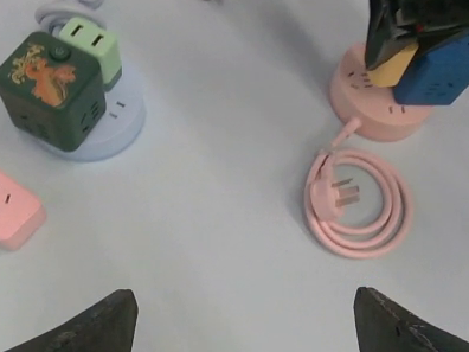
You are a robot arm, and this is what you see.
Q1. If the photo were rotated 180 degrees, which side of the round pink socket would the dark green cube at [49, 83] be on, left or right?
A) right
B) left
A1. A

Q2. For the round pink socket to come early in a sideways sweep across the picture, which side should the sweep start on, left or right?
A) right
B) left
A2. A

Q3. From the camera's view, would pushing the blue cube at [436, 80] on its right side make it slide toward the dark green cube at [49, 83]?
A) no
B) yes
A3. B

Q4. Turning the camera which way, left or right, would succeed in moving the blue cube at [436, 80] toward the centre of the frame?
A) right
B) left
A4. A

